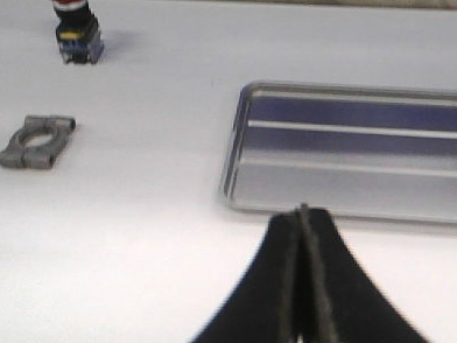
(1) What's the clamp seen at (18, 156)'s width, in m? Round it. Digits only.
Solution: 0.05
